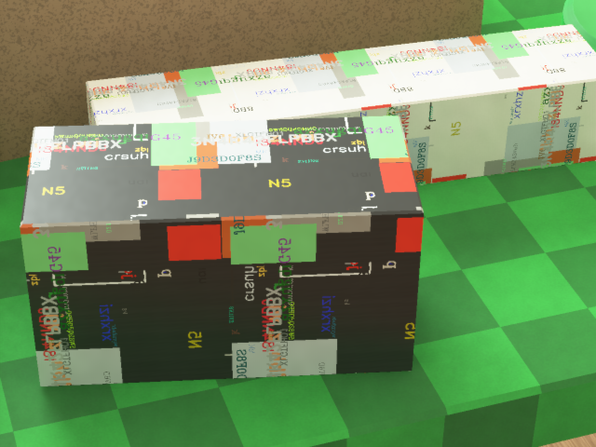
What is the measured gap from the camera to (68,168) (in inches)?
18.73

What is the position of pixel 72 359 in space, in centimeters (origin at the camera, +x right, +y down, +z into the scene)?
(-7.5, 4.6, 48.4)

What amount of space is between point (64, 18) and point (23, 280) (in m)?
0.111

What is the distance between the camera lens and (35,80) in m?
0.586

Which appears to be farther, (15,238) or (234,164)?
(15,238)

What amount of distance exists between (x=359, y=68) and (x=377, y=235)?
0.140m

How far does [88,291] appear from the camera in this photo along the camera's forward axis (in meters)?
0.467

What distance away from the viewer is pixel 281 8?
618 mm

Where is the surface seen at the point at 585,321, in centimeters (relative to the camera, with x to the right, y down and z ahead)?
(10.3, 3.5, 52.1)

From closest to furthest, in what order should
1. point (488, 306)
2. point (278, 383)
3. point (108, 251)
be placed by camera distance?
point (108, 251), point (278, 383), point (488, 306)

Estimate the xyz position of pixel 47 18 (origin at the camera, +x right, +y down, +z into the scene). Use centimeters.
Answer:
(-9.9, -8.1, 57.3)

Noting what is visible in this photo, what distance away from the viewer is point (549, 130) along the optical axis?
1.933ft

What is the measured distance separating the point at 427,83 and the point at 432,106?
0.013 m

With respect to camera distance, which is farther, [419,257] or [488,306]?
[488,306]

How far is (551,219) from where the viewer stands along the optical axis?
0.572 m

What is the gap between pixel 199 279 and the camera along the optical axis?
18.41 inches

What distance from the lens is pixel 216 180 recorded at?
18.54 inches

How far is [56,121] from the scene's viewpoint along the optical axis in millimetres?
601

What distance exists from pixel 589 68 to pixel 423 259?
0.363 feet

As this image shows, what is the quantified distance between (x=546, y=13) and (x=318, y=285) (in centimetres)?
29.2

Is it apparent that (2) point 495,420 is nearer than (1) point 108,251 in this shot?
No

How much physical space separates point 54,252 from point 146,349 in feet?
0.163

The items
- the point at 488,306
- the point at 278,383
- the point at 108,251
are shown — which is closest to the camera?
the point at 108,251
